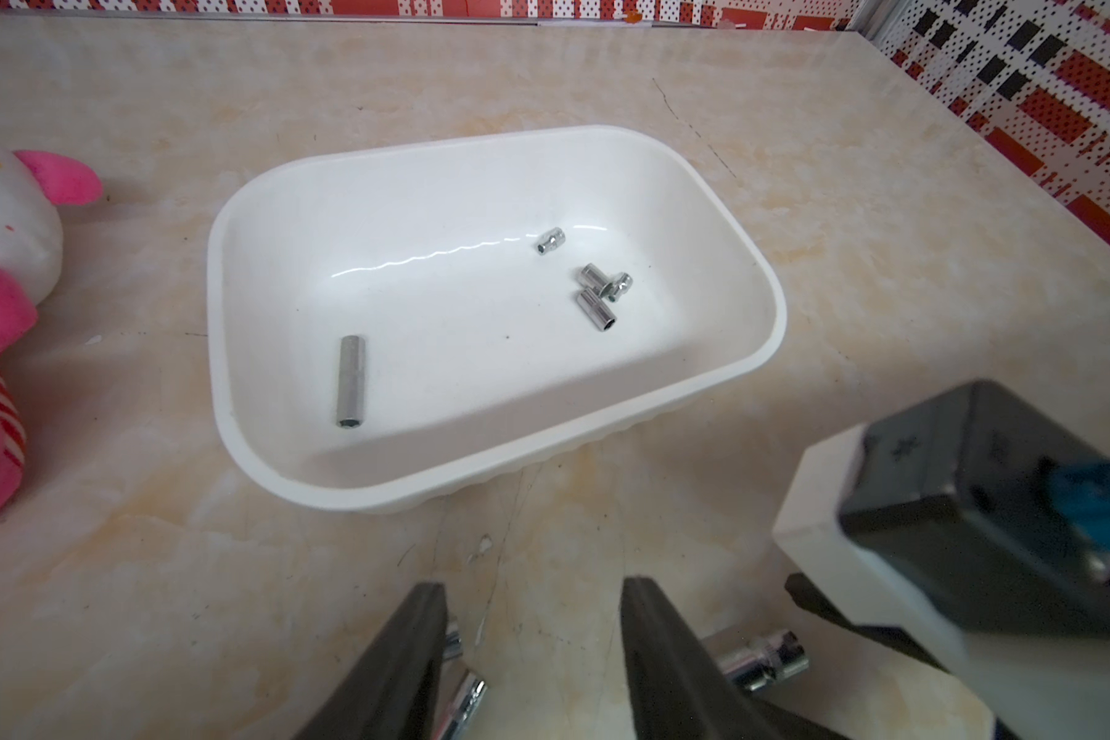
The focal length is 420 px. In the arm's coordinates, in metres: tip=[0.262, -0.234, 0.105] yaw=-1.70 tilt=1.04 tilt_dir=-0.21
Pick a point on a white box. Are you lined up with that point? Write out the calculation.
White box: pixel (772, 319)
Going straight down, the gripper lands at: (499, 621)
Error right in the image ~ 0.118 m
Error up in the image ~ 0.113 m
Image right, in the arm's axes = (cos(yaw), sin(yaw)) = (cos(-1.70), sin(-1.70)) = (-0.129, -0.992)
Image up, in the arm's axes = (-sin(yaw), cos(yaw)) = (0.992, -0.129)
Move = error right * image right + error up * image up = 0.118 * (-0.129, -0.992) + 0.113 * (0.992, -0.129) = (0.097, -0.132) m
New position = tip + move = (0.262, -0.234) + (0.097, -0.132) = (0.359, -0.366) m
Length of the move = sqrt(0.097**2 + (-0.132)**2) = 0.164 m
Lined up (within 0.02 m)? 0.164 >= 0.02, so no
